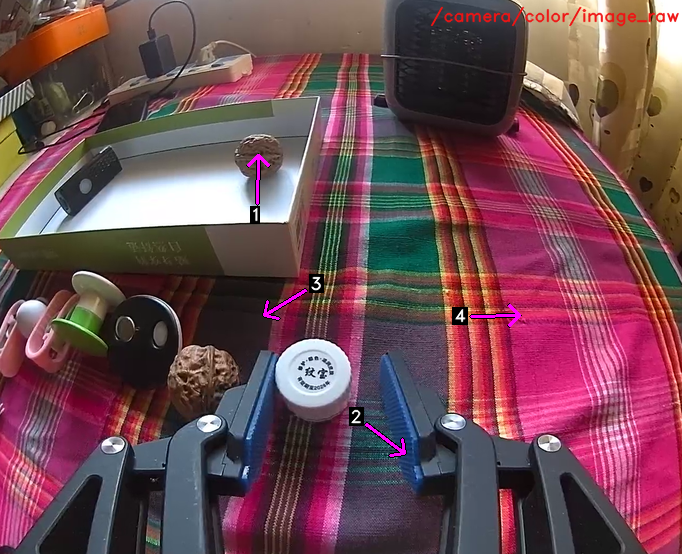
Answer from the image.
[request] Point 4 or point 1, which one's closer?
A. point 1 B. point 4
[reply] B.
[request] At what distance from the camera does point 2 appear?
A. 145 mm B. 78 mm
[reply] B.
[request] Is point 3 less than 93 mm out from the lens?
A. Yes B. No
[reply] B.
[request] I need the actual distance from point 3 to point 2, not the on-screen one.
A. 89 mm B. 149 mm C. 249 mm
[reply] A.
